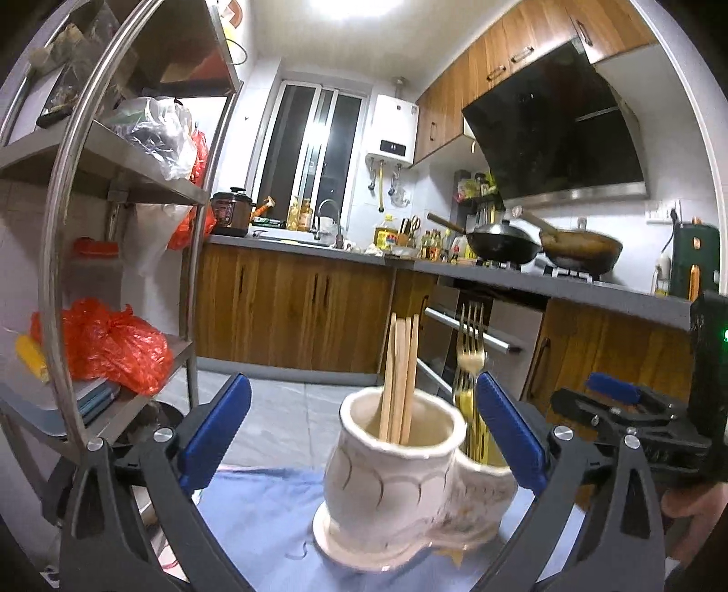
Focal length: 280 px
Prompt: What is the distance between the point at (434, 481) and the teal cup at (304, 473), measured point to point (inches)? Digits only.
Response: No teal cup visible.

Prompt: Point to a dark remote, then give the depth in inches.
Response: No dark remote in view.

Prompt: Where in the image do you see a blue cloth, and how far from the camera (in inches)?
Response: (255, 514), 7.4 inches

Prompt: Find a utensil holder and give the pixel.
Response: (401, 491)

